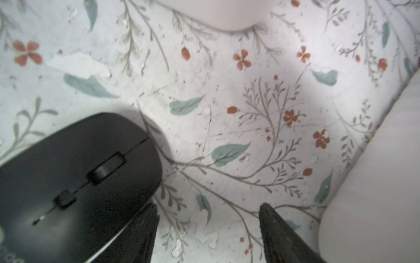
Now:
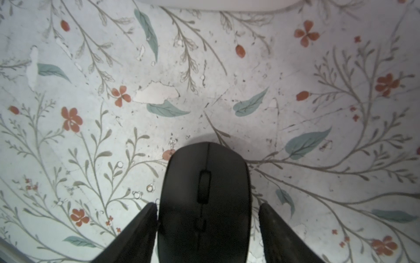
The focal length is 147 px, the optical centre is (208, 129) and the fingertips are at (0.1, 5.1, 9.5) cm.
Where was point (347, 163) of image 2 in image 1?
[258, 175]
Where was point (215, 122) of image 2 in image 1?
[147, 115]
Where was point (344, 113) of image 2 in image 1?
[261, 132]
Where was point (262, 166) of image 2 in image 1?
[188, 169]
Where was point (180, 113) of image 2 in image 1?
[107, 95]
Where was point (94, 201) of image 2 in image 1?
out of view
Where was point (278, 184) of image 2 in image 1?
[200, 190]
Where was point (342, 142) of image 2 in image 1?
[256, 157]
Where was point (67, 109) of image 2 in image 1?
out of view
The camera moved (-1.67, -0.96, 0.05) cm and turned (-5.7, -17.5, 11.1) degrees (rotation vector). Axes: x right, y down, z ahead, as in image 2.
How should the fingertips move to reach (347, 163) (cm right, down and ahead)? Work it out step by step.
In image 1: (258, 175)
Lens distortion: small
Corrected for the turn = (258, 175) rotated by (5.7, 17.5, -11.1) degrees = (322, 149)
Disparity in x = 322 - 347 = -25 px
Pixels from centre = 322 - 208 = 114 px
Depth = (focal length * move right - pixels from centre * move ahead) / disparity = (147 * (-1.67) - 114 * 0.05) / (-25) = (-245.49 - 5.7) / (-25) = -251.19 / (-25) = 10.0 cm
Right of the camera = (x - centre x) * depth / focal length = (347 - 208) * 10.0 / 147 = 9.5 cm
Down from the camera = (y - centre y) * depth / focal length = (163 - 129) * 10.0 / 147 = 2.3 cm
From the fingertips = (right, down, depth) - fingertips = (9.5, 2.3, 10.0) - (0.1, 5.1, 9.5) = (9.4, -2.8, 0.5) cm
Between the fingers? no
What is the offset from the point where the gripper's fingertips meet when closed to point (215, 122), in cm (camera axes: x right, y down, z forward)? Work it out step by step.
In image 1: (147, 115)
Lens distortion: small
Corrected for the turn = (147, 115) rotated by (5.7, 17.5, -11.1) degrees = (192, 109)
Disparity in x = 192 - 215 = -23 px
Pixels from centre = 192 - 208 = -16 px
Depth = (focal length * move right - pixels from centre * move ahead) / disparity = (147 * (-1.67) - (-16) * 0.05) / (-23) = (-245.49 - (-0.8)) / (-23) = -244.69 / (-23) = 10.6 cm
Right of the camera = (x - centre x) * depth / focal length = (215 - 208) * 10.6 / 147 = 0.5 cm
Down from the camera = (y - centre y) * depth / focal length = (122 - 129) * 10.6 / 147 = -0.5 cm
From the fingertips = (right, down, depth) - fingertips = (0.5, -0.5, 10.6) - (0.1, 5.1, 9.5) = (0.4, -5.6, 1.1) cm
Between the fingers? no
